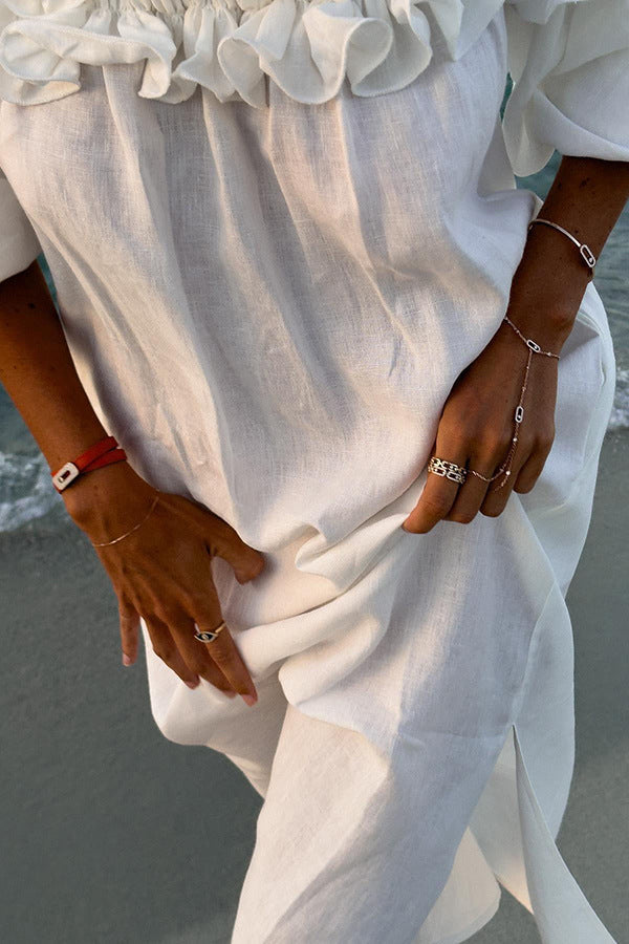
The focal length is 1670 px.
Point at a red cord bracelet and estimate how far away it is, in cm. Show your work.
Location: (89, 462)
Opposite edges: (52, 483), (118, 446)
Apparent size = sqrt((118 - 52)^2 + (483 - 446)^2) = 76 px
Actual size ≈ 5.3 cm
Depth = focal length * actual size / apparent size = 1670 * 5.3 / 76 = 116.5 cm
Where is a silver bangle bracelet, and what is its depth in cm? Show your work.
Location: (580, 245)
Opposite edges: (536, 217), (595, 261)
Apparent size = sqrt((595 - 536)^2 + (261 - 217)^2) = 74 px
Actual size ≈ 5.1 cm
Depth = focal length * actual size / apparent size = 1670 * 5.1 / 74 = 115.1 cm
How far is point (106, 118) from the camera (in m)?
1.027
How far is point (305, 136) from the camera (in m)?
1.020
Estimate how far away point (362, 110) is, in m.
1.022
